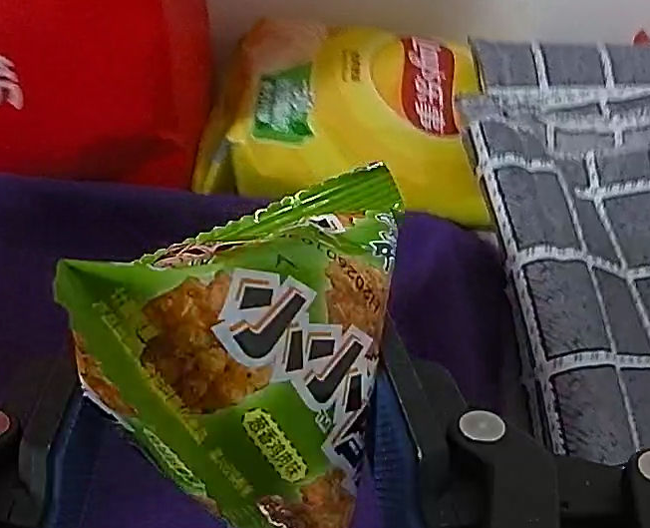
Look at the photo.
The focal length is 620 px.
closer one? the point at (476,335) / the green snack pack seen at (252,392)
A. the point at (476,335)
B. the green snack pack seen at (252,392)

B

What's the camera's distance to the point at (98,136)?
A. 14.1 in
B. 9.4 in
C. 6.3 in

B

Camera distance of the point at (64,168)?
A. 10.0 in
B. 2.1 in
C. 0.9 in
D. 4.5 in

A

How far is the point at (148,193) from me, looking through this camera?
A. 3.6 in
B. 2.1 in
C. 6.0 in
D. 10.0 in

D

